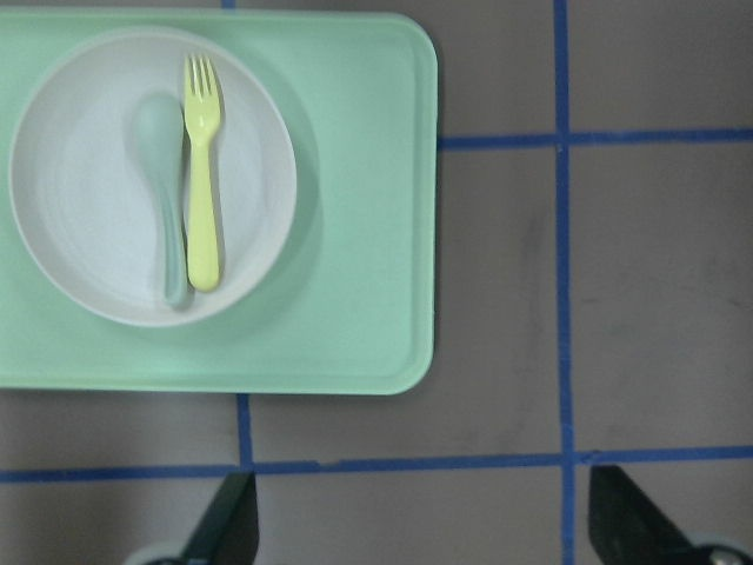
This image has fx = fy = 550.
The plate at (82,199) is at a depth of 39.8cm.
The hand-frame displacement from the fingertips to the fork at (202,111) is 13.9cm left, 15.6cm up and 24.3cm forward.
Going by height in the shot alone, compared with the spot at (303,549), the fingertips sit higher.
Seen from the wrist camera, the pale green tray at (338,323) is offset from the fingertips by 4.4cm left.
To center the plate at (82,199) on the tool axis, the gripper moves 23.1cm left and 9.5cm up.
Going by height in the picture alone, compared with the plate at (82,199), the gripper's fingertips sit lower.
